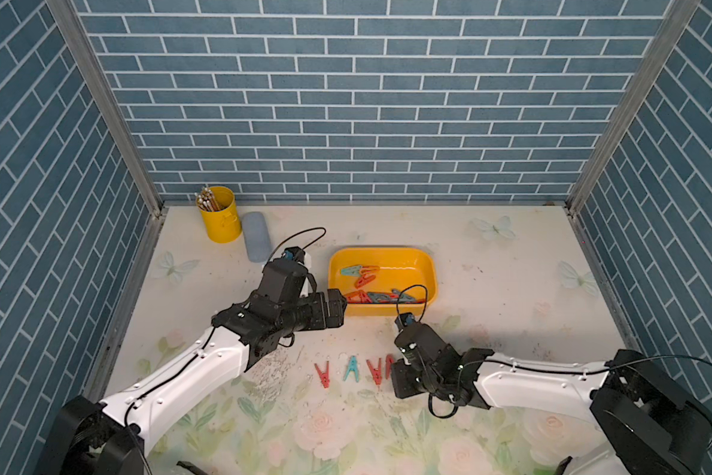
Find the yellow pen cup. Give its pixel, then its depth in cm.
(223, 224), 107.7 cm
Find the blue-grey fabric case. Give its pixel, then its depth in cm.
(258, 238), 112.5 cm
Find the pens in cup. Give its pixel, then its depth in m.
(205, 200), 1.000 m
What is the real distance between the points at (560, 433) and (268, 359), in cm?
59.8
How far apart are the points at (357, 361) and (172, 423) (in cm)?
49.8
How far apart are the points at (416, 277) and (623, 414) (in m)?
0.64
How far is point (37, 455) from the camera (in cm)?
80.6
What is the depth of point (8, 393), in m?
0.72
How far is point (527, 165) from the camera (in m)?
1.17
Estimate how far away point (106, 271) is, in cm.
102.8
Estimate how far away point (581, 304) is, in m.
1.03
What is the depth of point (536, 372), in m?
0.56
